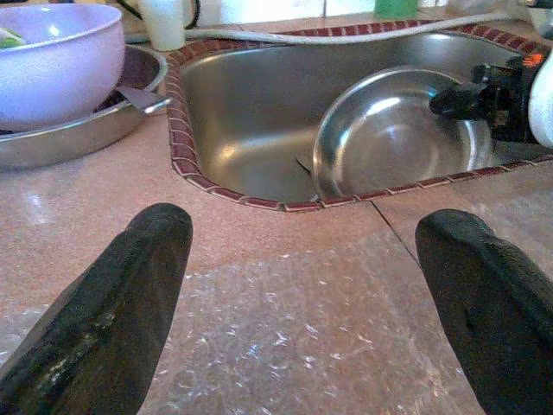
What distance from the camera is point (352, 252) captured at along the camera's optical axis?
6.35 inches

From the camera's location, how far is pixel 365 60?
0.477 metres

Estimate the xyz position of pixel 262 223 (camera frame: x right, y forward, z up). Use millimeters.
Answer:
(-8, 178, -9)

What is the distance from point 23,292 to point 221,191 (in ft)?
0.338

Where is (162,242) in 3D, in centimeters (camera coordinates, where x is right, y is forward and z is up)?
(-2.7, 8.1, -0.8)

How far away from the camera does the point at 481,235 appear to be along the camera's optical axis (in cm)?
8.0

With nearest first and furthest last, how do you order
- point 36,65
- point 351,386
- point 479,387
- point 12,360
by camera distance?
1. point 12,360
2. point 479,387
3. point 351,386
4. point 36,65

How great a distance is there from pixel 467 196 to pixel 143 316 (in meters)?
0.179

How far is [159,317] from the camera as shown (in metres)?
0.078

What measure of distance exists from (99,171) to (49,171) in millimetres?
32

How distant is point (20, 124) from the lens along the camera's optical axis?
0.711ft

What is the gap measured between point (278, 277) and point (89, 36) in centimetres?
19.1

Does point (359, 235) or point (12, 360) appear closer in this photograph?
point (12, 360)

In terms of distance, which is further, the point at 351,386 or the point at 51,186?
the point at 51,186

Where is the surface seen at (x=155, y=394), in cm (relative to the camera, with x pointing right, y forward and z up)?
(-4.1, 11.5, -6.3)

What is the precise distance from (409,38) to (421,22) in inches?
1.87

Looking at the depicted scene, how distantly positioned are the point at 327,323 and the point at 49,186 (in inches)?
7.04

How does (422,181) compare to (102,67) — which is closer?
(422,181)

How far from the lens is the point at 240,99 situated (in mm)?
457

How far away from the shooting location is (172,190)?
0.656 feet

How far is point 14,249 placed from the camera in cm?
16.7

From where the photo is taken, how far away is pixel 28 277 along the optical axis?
0.154 m

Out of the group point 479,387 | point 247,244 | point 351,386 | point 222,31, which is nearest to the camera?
point 479,387
